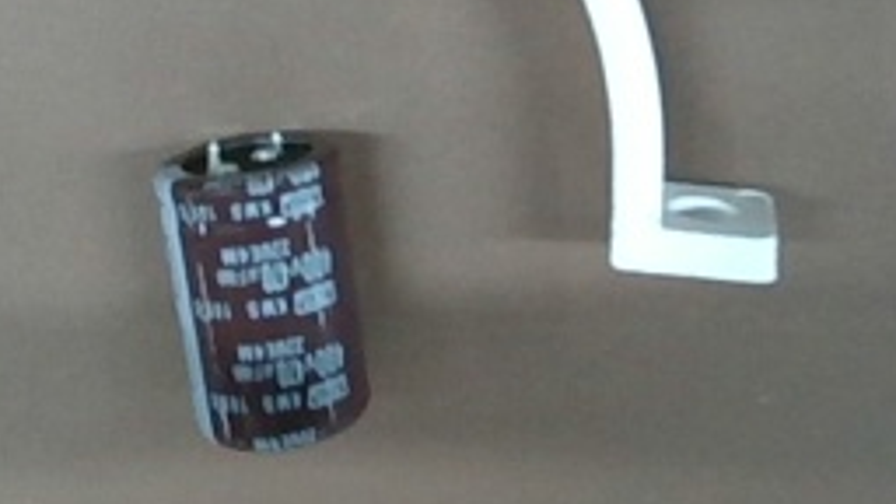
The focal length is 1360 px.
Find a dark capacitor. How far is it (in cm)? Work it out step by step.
Position in the image: (264, 302)
Edge pixels: (176, 306), (353, 279)
Size in pixels = √((353 - 176)² + (306 - 279)²) = 179 px
Actual size ≈ 2.8 cm
Distance from the camera = focal length × actual size / size in pixels = 1360 × 2.8 / 179 = 21.3 cm
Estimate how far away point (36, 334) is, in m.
0.247
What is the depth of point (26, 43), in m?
0.233
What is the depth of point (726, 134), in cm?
22.9
